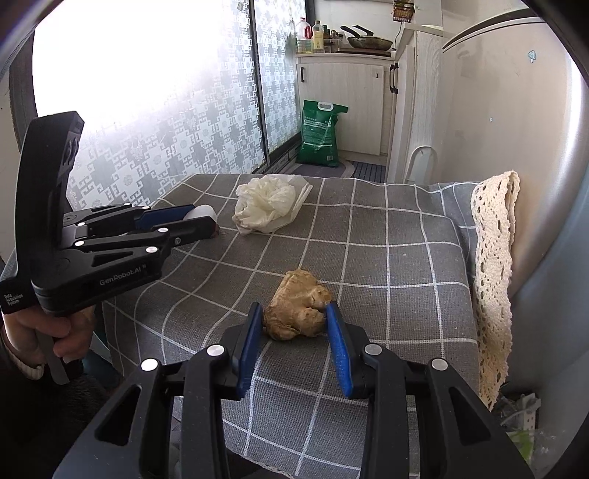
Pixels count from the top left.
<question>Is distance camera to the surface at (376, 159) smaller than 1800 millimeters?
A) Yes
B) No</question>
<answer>A</answer>
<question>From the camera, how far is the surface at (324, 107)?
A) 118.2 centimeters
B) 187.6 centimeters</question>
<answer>A</answer>
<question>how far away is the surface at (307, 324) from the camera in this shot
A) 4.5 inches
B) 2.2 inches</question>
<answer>A</answer>
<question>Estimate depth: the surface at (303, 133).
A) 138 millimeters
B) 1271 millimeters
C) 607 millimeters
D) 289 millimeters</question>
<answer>B</answer>
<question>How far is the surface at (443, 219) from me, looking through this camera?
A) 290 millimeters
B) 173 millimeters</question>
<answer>B</answer>
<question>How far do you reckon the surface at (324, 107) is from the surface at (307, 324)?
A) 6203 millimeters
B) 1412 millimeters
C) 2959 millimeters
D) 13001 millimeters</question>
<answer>B</answer>
